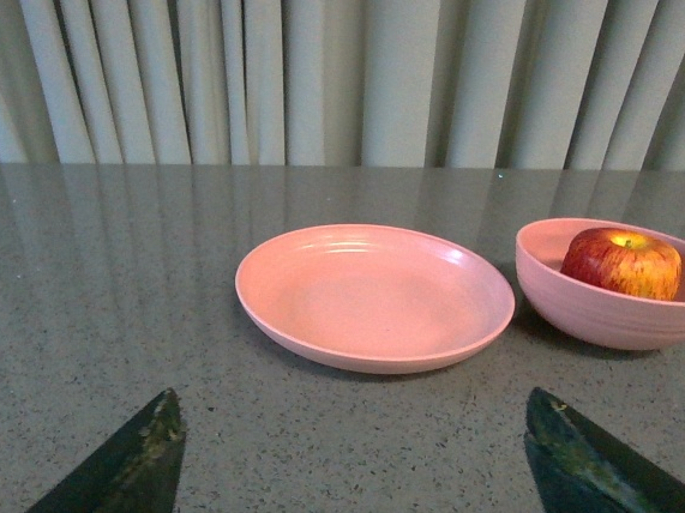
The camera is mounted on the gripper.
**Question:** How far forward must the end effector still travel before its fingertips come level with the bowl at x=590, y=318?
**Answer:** About 0.166 metres.

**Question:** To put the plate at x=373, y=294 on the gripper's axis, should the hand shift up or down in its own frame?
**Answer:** Down.

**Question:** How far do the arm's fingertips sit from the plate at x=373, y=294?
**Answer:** About 0.275 metres.

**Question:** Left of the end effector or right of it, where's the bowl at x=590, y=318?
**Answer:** Right.

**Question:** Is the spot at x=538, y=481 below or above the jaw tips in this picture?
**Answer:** Below.

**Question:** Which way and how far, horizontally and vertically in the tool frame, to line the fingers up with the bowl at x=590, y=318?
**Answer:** Right by 0.168 metres and down by 0.088 metres.

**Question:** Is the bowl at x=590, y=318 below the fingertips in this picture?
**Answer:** No.

